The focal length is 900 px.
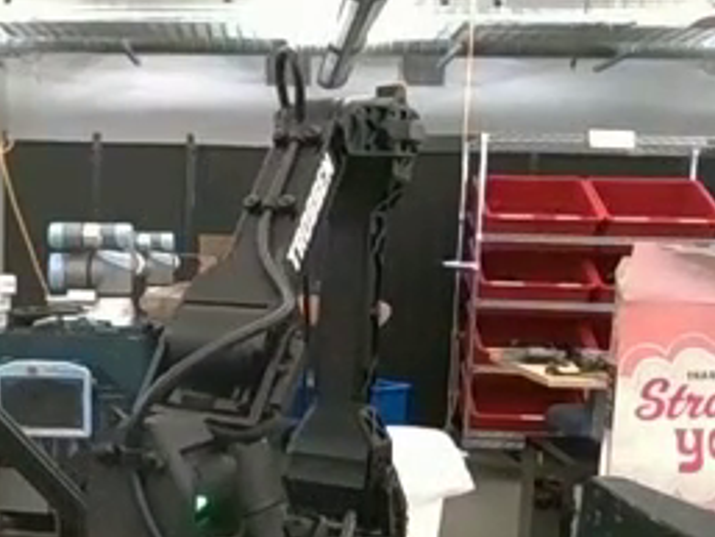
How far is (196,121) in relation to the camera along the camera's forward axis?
451.2 centimetres

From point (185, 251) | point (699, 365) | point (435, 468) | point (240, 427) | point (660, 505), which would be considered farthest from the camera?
point (185, 251)

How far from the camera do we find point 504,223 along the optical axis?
3673 millimetres

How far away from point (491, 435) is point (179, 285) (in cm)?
143.2

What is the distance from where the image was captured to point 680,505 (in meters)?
0.102

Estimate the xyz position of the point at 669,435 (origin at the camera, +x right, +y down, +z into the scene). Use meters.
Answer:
(0.173, 0.097, 0.549)

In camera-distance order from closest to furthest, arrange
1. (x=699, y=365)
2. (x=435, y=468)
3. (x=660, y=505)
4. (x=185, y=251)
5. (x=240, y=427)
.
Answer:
(x=660, y=505) → (x=240, y=427) → (x=699, y=365) → (x=435, y=468) → (x=185, y=251)

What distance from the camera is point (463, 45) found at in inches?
182.71

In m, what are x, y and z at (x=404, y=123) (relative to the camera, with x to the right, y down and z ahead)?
(0.028, -0.098, 0.648)

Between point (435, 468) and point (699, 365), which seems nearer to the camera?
point (699, 365)

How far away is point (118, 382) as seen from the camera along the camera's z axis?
2.375 meters

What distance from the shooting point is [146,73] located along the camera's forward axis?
4510mm

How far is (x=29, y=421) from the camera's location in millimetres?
2242

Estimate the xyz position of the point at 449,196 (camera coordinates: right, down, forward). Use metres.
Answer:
(0.334, -0.274, 3.696)

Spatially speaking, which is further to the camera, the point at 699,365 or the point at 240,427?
the point at 699,365

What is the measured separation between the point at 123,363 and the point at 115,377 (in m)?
0.045

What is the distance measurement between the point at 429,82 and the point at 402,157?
4086 millimetres

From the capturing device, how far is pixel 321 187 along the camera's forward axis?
550mm

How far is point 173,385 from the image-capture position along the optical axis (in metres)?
0.458

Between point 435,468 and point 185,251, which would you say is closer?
point 435,468

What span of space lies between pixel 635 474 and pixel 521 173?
333.9 centimetres

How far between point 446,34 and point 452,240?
1.360 meters

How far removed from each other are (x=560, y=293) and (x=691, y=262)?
125.09 inches
